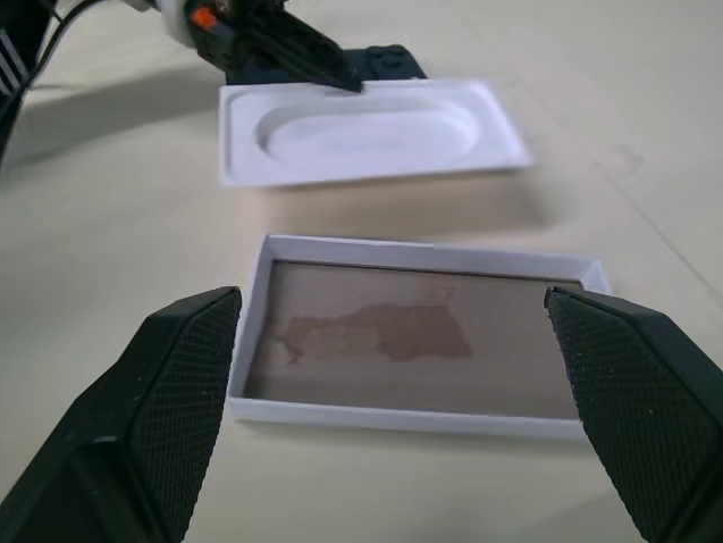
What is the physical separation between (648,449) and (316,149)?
0.243 metres

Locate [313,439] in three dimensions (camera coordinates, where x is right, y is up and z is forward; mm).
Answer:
(-20, -69, 184)

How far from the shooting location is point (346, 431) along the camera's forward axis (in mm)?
187

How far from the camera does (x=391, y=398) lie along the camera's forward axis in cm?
19.7

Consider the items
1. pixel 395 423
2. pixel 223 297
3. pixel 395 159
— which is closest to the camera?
pixel 223 297

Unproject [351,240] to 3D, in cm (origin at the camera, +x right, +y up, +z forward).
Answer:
(-0.5, 1.6, 23.7)

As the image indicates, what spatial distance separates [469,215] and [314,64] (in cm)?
13.2

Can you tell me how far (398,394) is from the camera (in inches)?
7.82

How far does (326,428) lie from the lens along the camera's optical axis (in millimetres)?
188

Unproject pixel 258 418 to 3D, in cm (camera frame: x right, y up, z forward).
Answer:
(-4.4, -6.2, 18.8)

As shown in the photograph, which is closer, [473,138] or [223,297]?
[223,297]

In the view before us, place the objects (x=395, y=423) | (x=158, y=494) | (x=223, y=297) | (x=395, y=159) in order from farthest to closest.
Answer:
(x=395, y=159), (x=395, y=423), (x=223, y=297), (x=158, y=494)

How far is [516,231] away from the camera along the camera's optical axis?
0.268m

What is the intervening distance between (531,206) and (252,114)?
182mm

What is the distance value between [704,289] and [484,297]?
0.421 ft

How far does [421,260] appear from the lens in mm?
241

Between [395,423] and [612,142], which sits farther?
[612,142]

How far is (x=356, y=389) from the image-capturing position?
200 mm

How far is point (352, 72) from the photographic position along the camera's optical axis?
28.8 centimetres

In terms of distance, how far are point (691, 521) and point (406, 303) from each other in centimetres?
17.2

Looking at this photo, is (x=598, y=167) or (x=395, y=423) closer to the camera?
(x=395, y=423)

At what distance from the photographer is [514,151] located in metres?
0.280

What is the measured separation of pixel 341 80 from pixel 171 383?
0.259 metres
